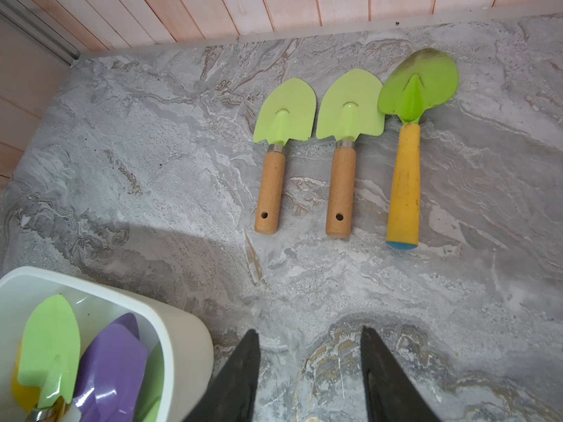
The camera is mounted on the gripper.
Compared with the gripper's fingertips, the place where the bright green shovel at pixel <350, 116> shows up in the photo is higher.
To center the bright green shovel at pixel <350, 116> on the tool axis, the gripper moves 3.7 cm to the right and 5.9 cm up.
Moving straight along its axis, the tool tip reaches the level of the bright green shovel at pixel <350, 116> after 19.2 cm.
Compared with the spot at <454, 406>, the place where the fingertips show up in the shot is higher.
